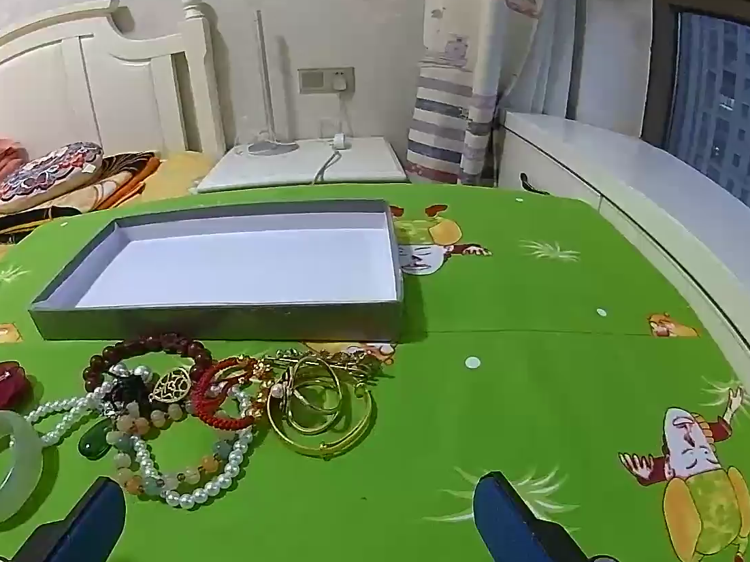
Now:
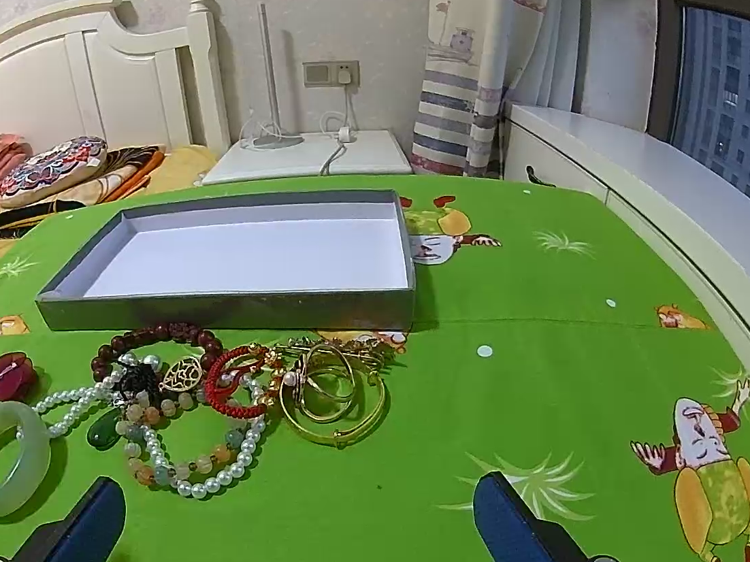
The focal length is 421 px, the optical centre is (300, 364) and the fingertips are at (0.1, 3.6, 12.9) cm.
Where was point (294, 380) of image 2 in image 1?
[281, 392]
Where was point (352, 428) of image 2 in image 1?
[339, 440]
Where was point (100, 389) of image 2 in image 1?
[91, 399]
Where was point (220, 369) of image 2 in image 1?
[209, 380]
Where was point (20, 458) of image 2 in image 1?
[12, 467]
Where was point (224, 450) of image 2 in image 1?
[212, 461]
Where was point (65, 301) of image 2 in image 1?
[57, 311]
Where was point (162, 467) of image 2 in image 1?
[151, 477]
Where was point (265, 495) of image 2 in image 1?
[254, 505]
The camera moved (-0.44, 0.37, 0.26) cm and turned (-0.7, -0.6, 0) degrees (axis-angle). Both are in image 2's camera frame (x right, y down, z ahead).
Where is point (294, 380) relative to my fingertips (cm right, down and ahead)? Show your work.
Same point in image 1: (281, 392)
Lens distortion: small
Corrected for the turn = (281, 392) rotated by (0.7, 0.6, 0) degrees = (285, 387)
Shift in x = 285 - 294 = -9 px, too small to triangulate
Depth by eye ~ 22.6 cm
Right of the camera = (x - centre x) * depth / focal length = (294 - 300) * 22.6 / 421 = -0.3 cm
Down from the camera = (y - centre y) * depth / focal length = (380 - 364) * 22.6 / 421 = 0.9 cm
Offset = (right, down, depth) - fingertips = (-0.3, 0.9, 22.6) - (0.1, 3.6, 12.9) = (-0.4, -2.7, 9.7) cm
Between the fingers? no
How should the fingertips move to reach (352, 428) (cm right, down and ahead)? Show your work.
Same point in image 1: (339, 440)
Lens distortion: small
Corrected for the turn = (339, 440) rotated by (0.7, 0.6, 0) degrees = (343, 435)
Shift in x = 343 - 352 = -9 px, too small to triangulate
Depth by eye ~ 21.2 cm
Right of the camera = (x - centre x) * depth / focal length = (352 - 300) * 21.2 / 421 = 2.6 cm
Down from the camera = (y - centre y) * depth / focal length = (428 - 364) * 21.2 / 421 = 3.2 cm
Offset = (right, down, depth) - fingertips = (2.6, 3.2, 21.2) - (0.1, 3.6, 12.9) = (2.5, -0.4, 8.3) cm
Between the fingers? no
